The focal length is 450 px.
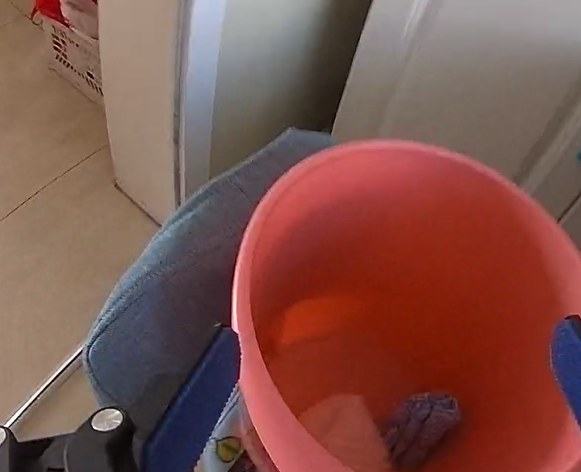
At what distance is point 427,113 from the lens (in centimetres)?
63.9

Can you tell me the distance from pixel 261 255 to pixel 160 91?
0.404 metres

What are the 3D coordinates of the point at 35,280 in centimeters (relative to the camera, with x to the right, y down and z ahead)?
(-47.3, 8.7, 73.1)

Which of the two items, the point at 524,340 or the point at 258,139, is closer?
the point at 524,340

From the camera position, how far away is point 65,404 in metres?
0.618

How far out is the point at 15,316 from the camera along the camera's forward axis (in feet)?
2.247

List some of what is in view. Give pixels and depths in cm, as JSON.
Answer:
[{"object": "red bucket", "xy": [423, 239], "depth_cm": 31.7}, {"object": "trash", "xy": [419, 420], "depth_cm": 34.1}]

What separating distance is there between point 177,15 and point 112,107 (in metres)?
0.320

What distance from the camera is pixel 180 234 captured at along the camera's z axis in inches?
9.84

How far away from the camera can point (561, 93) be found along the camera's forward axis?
482mm

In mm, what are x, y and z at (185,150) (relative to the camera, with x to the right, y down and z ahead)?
(-142, -110, 584)

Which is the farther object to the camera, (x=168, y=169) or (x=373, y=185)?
(x=168, y=169)

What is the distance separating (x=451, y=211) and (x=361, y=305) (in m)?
0.134

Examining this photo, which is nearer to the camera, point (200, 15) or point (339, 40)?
point (200, 15)

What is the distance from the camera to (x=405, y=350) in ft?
1.262

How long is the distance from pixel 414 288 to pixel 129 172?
603mm

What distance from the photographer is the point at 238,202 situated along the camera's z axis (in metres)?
0.265

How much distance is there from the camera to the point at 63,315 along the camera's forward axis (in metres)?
0.706
